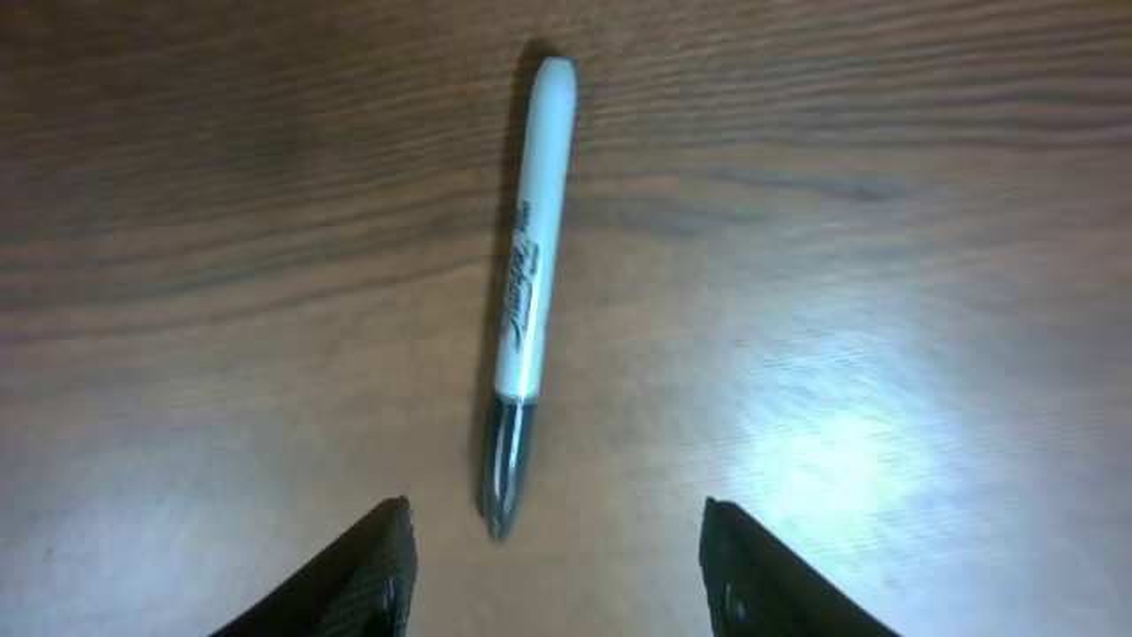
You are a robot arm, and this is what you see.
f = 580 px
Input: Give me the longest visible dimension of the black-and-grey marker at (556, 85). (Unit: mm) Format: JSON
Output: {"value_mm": 137}
